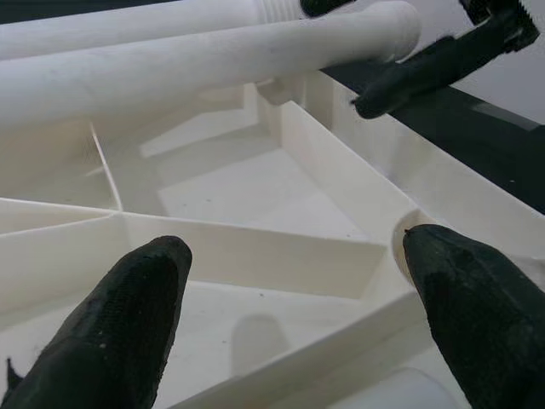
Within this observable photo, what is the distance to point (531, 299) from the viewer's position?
6.2 centimetres

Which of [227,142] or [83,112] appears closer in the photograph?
[83,112]

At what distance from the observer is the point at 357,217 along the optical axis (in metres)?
0.19

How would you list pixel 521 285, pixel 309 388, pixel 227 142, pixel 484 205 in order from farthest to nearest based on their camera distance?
1. pixel 227 142
2. pixel 484 205
3. pixel 309 388
4. pixel 521 285

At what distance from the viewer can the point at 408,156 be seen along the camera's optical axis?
0.21m

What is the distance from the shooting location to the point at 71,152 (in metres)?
0.21

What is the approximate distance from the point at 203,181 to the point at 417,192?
127mm

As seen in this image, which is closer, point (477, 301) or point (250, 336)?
point (477, 301)

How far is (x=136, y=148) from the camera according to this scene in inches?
8.70

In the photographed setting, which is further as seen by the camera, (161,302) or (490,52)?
(490,52)

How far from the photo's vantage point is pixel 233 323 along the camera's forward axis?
142 millimetres

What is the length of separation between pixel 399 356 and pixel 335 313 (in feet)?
0.10

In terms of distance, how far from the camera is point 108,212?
0.14 m

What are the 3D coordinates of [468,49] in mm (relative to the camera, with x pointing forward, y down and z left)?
(146, -66, -80)

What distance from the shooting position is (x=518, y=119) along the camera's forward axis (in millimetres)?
338

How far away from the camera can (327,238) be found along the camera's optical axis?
154mm

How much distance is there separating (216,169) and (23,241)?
0.11 metres

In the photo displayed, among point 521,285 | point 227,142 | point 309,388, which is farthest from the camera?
point 227,142

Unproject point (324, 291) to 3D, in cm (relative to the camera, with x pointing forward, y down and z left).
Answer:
(15.8, 3.9, -2.1)

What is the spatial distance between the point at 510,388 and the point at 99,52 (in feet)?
0.68

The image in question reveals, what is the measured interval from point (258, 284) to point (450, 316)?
9.5cm

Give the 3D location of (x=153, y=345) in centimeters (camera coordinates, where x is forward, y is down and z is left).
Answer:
(7.3, 2.9, 2.6)
